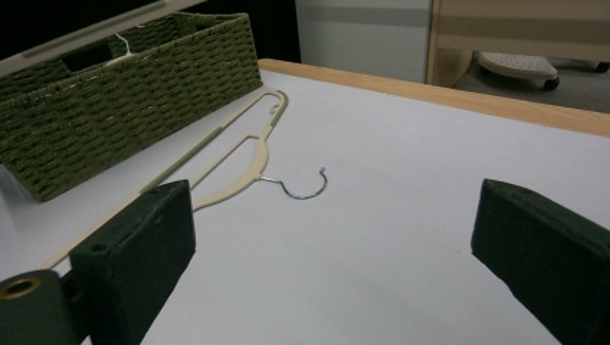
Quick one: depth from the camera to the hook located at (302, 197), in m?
0.316 m
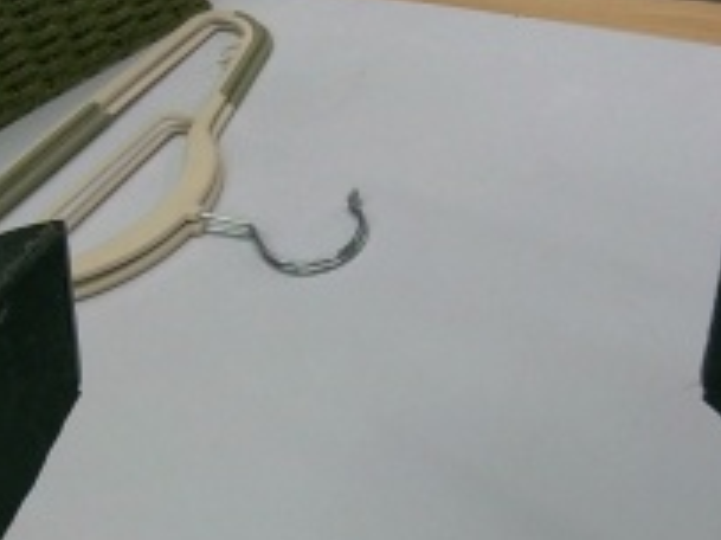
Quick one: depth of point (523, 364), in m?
0.264 m
